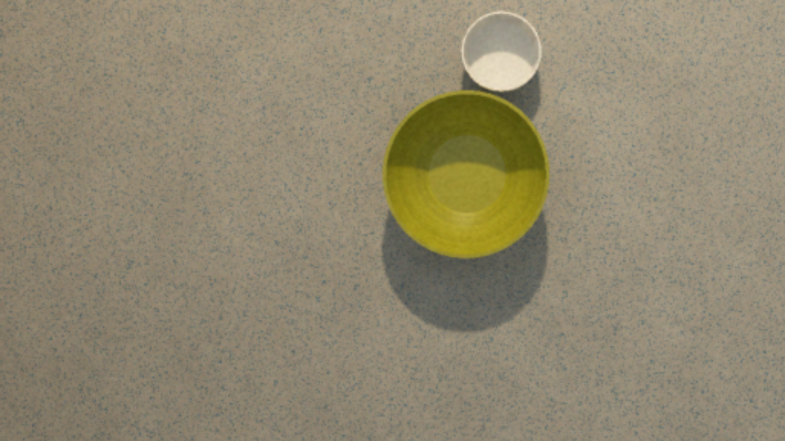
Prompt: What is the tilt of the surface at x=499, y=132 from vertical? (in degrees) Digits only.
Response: 49

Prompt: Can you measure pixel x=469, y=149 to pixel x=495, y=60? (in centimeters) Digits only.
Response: 7

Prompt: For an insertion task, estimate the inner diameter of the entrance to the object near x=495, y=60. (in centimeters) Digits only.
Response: 6

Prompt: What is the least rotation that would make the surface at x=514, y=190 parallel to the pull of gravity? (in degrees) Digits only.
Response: 51

